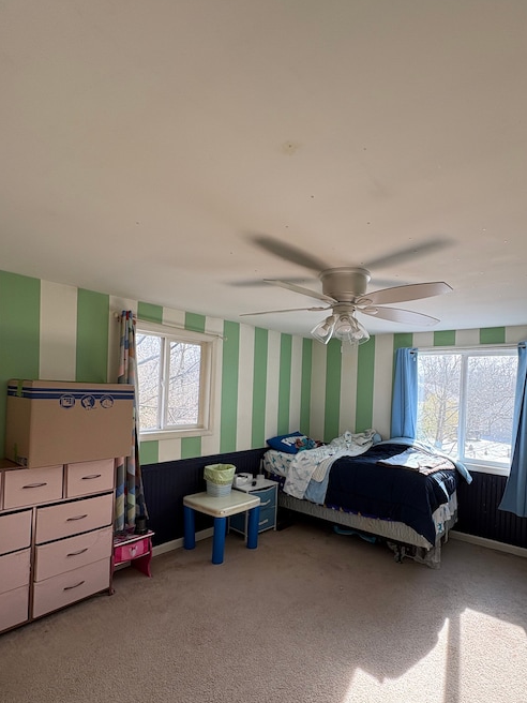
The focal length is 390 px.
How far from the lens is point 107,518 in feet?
9.63

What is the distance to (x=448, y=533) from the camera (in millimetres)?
4099

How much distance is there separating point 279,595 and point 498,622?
165cm

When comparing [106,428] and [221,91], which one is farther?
[106,428]

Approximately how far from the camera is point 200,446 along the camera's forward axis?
13.6ft

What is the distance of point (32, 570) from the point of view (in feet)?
8.37

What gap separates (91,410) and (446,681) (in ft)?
9.35

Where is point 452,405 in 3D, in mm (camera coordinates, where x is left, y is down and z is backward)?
(-2252, 662, -4439)

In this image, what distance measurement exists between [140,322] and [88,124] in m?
2.49

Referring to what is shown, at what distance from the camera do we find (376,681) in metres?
2.01

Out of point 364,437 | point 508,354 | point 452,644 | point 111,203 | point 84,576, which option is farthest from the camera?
point 364,437

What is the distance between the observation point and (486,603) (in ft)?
9.15

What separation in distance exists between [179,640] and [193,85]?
2.89 m

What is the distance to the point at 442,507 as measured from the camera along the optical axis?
11.5 feet

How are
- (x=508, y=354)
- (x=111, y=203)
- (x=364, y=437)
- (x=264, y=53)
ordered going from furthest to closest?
(x=364, y=437) → (x=508, y=354) → (x=111, y=203) → (x=264, y=53)

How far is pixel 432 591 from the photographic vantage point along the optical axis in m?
2.98

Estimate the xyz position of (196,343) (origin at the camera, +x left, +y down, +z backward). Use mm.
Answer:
(707, -53, -4296)

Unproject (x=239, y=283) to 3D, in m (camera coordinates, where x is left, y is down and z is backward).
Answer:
(0.16, -0.47, -2.90)

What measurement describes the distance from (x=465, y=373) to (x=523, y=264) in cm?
247

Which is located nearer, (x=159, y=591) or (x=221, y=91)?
(x=221, y=91)

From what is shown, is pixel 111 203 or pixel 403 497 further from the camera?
pixel 403 497

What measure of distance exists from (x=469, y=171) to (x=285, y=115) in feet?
2.15

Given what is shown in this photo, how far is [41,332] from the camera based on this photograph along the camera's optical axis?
3.11m
